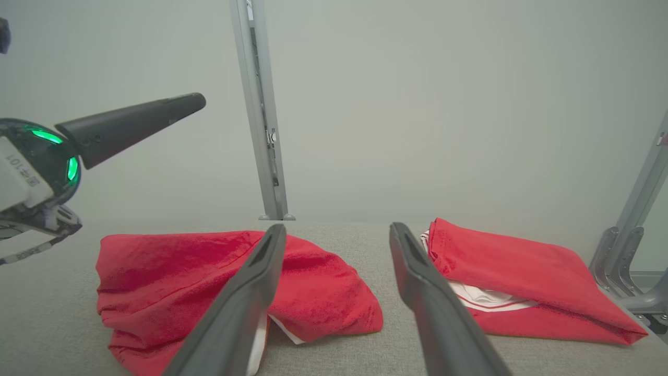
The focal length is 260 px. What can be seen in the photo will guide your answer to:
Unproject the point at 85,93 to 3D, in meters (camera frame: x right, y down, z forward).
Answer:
(-0.698, -0.323, 0.696)

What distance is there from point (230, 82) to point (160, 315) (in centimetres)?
61.5

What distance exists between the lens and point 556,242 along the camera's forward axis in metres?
0.73

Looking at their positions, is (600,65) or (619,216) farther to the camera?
(619,216)

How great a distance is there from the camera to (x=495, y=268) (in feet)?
0.97

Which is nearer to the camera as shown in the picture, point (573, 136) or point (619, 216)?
point (573, 136)

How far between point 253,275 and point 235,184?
0.75 metres

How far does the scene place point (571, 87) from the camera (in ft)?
1.88

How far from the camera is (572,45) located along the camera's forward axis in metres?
0.54

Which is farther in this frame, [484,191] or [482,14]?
[484,191]

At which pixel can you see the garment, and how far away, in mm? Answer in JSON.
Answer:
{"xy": [173, 266], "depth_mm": 276}

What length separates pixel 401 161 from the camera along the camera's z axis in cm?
69.8

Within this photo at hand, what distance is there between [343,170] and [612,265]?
845mm

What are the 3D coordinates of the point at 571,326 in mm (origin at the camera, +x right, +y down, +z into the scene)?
(232, 114, 241)

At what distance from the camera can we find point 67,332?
256 mm

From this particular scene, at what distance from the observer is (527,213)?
2.329ft

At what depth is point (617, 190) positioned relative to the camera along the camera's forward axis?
0.65 meters

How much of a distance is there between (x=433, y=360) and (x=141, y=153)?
0.94 m
